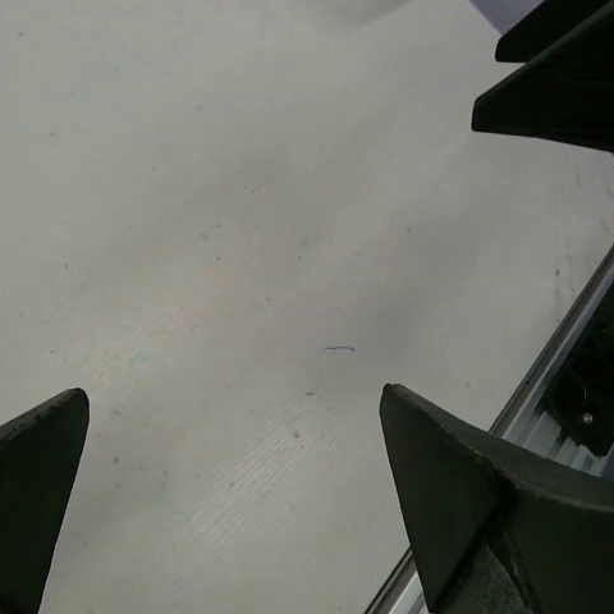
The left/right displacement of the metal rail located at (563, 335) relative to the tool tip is 11.3 in right.
